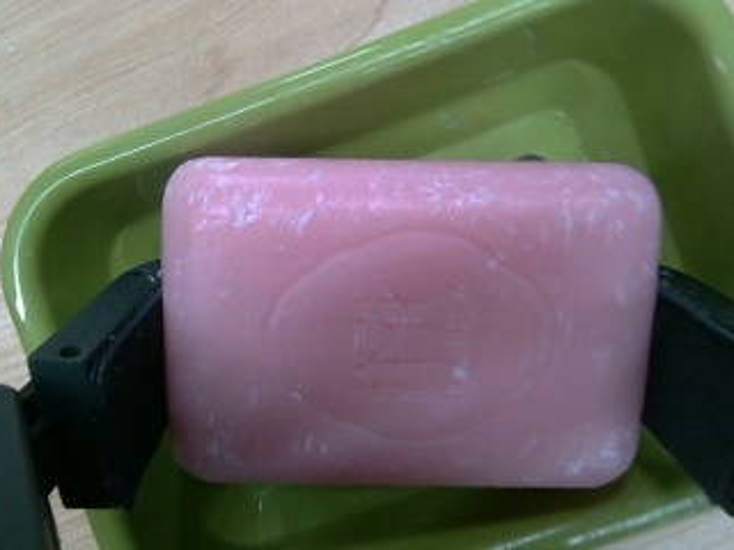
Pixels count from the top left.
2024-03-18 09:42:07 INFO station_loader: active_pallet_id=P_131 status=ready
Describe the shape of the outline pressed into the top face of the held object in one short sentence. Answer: The pressed outline is roughly oval.
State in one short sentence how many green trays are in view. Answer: There is one green tray in view.
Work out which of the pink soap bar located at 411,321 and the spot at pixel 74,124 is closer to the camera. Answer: the pink soap bar located at 411,321
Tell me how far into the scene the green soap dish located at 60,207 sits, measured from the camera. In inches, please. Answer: 3.1 inches
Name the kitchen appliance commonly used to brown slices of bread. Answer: A toaster
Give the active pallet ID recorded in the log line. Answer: P_131
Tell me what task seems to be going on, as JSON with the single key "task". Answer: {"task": "placing a bar of soap in a dish or picking it up from there"}
